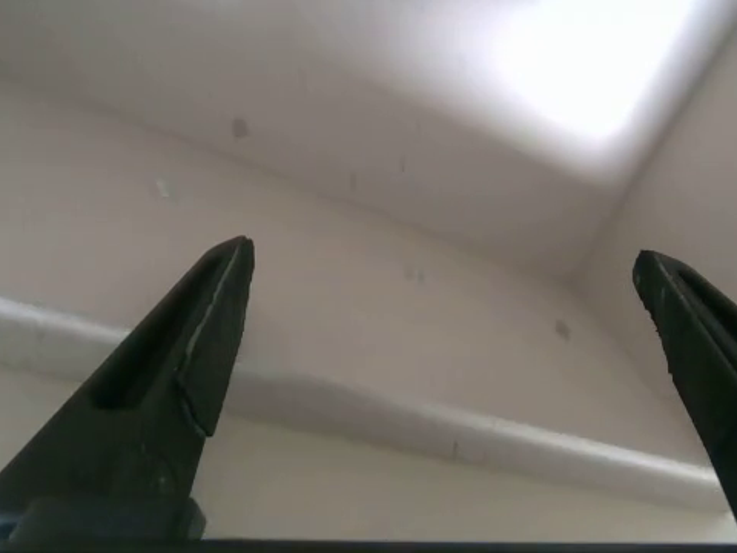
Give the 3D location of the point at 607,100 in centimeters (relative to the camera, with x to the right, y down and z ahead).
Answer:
(11.1, -8.2, 22.4)

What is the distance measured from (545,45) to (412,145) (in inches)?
2.87

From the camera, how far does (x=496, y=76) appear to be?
220mm

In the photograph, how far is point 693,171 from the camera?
0.204m

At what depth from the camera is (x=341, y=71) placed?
218 mm

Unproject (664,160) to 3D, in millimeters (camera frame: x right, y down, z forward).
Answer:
(137, -54, 220)

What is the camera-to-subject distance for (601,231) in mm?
251

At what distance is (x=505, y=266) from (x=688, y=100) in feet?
0.373

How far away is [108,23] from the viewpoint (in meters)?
0.207

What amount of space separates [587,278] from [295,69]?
0.173 metres

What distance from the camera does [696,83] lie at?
0.215m

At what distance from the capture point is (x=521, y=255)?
0.858 ft

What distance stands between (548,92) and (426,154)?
0.205ft

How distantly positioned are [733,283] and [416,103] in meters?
0.148

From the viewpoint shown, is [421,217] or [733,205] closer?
[733,205]

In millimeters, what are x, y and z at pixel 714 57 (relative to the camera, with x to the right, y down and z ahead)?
(153, -97, 208)

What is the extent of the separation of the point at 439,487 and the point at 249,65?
18.0 centimetres

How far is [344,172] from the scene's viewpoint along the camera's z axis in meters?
0.239

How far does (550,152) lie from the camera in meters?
0.237
